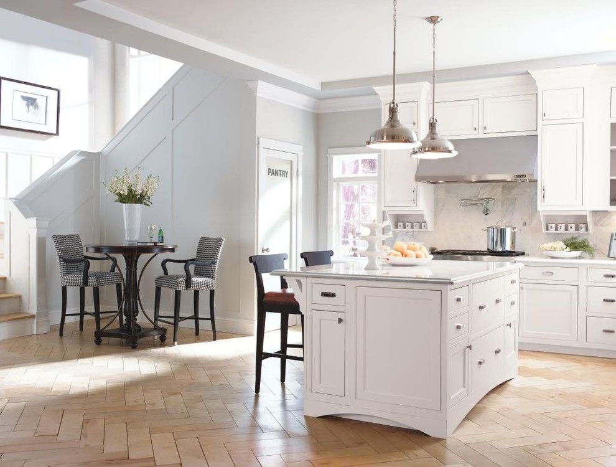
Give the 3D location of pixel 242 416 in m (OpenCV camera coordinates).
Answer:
(-0.40, 1.12, 3.98)

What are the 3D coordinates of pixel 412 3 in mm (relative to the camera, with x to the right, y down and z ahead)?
(755, -1666, 4703)

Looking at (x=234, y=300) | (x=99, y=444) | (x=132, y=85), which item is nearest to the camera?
(x=99, y=444)

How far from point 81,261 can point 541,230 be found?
188 inches

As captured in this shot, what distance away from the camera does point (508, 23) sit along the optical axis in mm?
5145

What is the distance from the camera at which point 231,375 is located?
198 inches

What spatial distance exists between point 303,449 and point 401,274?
1119 mm

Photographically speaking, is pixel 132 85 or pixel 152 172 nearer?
pixel 152 172

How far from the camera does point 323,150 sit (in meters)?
8.02

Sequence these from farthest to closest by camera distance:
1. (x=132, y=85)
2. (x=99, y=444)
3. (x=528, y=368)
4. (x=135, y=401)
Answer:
(x=132, y=85), (x=528, y=368), (x=135, y=401), (x=99, y=444)

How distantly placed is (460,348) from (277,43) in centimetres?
331

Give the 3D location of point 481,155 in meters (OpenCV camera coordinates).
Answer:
(1.75, -0.79, 6.55)

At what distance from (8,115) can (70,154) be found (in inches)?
44.4

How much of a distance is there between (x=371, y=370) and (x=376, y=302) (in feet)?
1.31

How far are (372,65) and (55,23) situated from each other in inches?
119

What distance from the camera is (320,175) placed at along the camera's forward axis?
8055 millimetres

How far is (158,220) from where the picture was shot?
24.9ft

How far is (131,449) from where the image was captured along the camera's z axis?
133 inches

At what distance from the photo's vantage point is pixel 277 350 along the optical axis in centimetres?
603

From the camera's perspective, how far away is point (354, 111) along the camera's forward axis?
25.7ft

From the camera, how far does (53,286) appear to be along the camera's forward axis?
7555mm

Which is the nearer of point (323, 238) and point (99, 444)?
point (99, 444)

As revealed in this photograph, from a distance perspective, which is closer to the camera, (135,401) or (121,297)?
(135,401)
